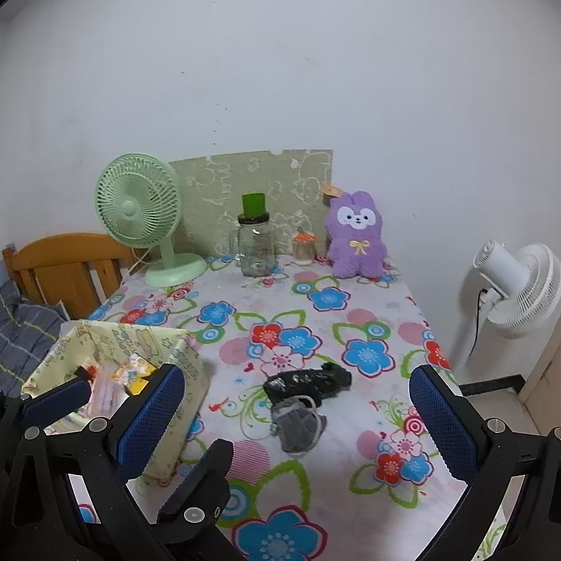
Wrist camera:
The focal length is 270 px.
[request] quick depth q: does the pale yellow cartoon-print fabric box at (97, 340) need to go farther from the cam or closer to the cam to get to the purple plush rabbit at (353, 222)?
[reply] Farther.
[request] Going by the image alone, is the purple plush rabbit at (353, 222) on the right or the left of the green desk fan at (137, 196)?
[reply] Right.
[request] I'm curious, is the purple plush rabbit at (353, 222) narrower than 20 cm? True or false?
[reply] True.
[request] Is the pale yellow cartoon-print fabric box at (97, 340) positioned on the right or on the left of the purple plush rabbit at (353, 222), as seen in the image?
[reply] Left.
